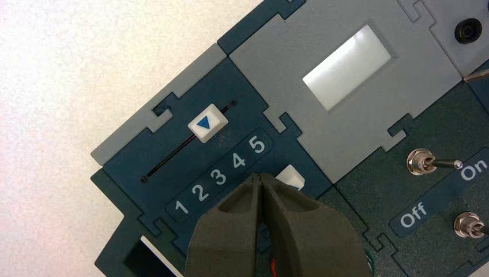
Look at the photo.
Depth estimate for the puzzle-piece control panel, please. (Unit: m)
0.148
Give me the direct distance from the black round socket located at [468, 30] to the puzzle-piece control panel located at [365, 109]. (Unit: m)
0.072
